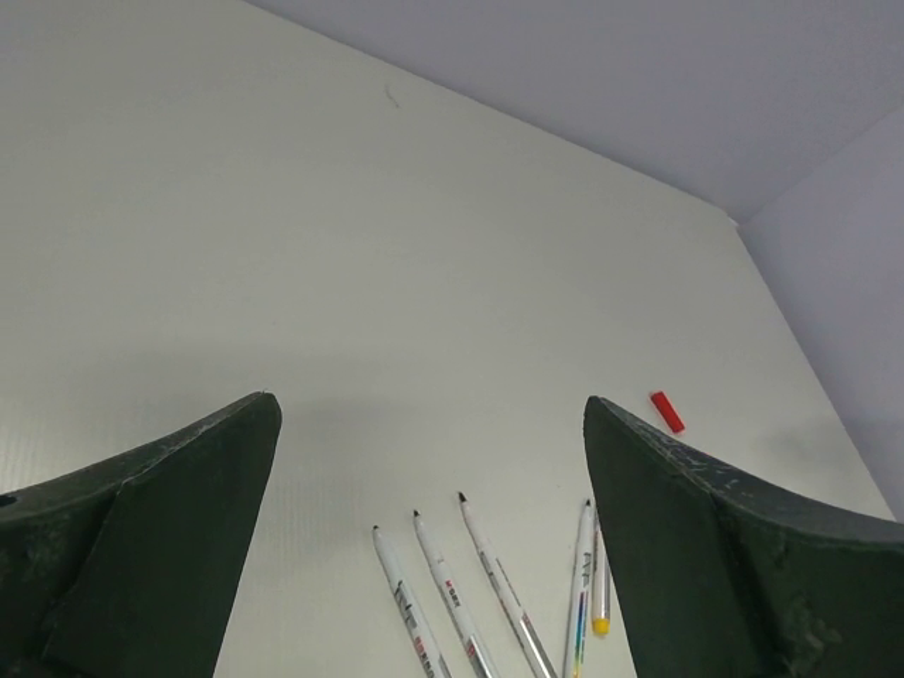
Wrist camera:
- the white pen near 519,615 left-right relation to gripper: Right
- the white pen near 519,615 forward distance from tips along the tool axis: 0.2 inches
